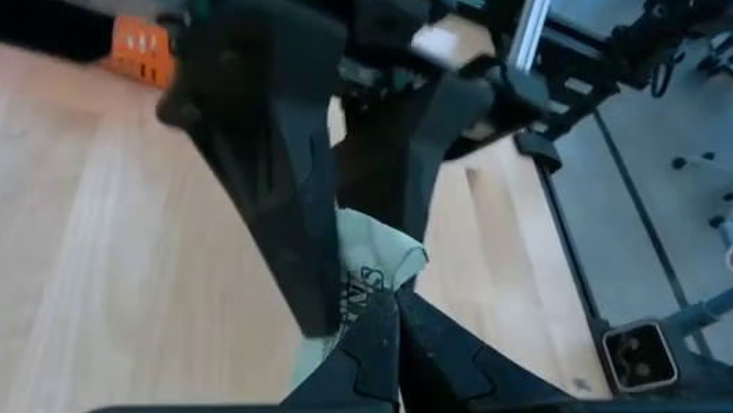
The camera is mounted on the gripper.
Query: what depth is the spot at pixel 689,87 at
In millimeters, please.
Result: 3350 mm
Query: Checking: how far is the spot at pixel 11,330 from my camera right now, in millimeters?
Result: 190 mm
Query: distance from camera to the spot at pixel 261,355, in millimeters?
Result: 232 mm
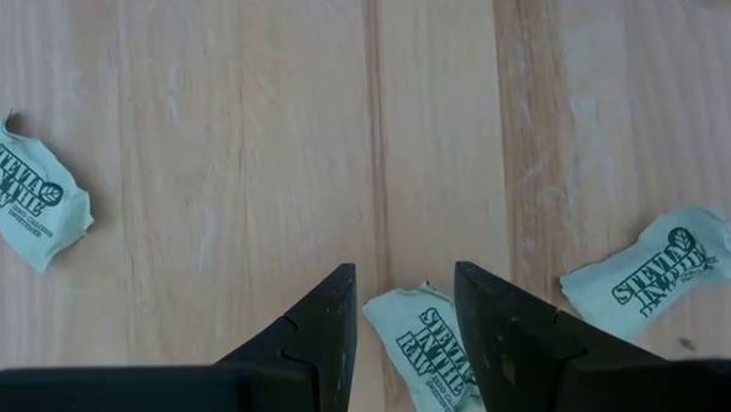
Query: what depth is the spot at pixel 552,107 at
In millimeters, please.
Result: 139 mm
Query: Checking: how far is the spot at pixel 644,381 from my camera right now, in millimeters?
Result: 43 mm
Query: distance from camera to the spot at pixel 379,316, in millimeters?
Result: 137 mm
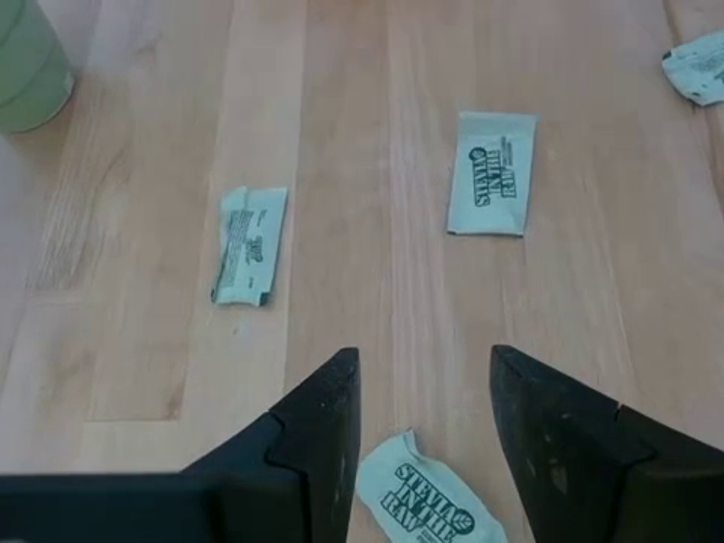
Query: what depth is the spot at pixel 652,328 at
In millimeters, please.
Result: 184 mm
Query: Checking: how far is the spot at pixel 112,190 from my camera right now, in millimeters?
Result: 262 mm
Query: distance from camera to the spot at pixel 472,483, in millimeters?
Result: 178 mm
